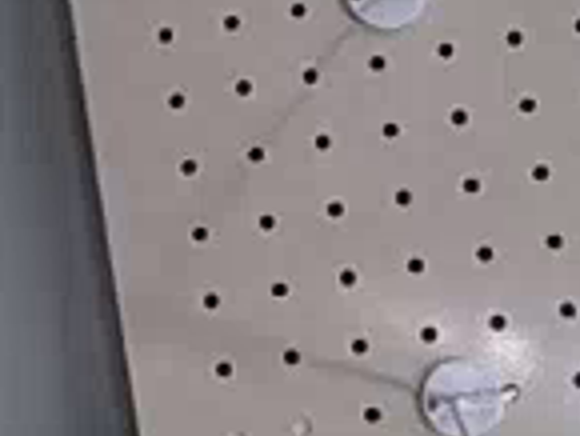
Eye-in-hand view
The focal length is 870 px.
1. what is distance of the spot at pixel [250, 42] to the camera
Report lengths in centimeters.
36.9
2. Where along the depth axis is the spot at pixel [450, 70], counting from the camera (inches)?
14.6
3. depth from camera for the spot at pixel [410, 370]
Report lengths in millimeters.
366
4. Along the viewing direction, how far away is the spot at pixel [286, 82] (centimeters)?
36.9
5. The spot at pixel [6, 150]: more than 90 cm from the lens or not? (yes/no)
no
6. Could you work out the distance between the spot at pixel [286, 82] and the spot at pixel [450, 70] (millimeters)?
69
